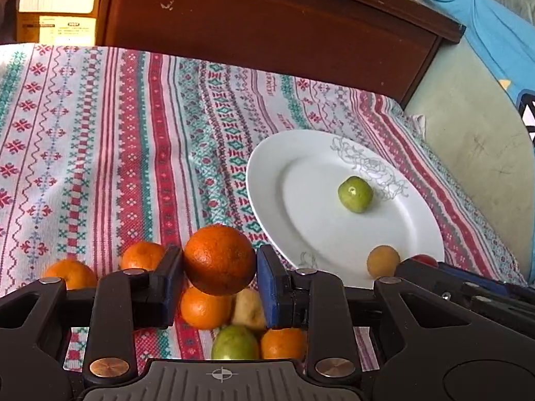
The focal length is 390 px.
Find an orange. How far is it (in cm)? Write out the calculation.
Position in the image: (221, 261)
Edge pixels: (219, 224), (219, 294)
Span in the image = 294 - 224 = 70 px
Real span ~ 2.7 cm
Distance = focal length * real span / span in the image = 390 * 2.7 / 70 = 15.0 cm
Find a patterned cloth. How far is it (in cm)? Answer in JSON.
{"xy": [46, 154], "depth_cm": 28.9}
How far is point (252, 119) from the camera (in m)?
0.40
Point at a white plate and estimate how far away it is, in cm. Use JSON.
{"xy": [295, 172], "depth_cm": 35.4}
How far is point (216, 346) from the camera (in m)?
0.20
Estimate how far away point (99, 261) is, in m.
0.24
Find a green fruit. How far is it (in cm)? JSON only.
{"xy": [235, 342], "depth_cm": 19.8}
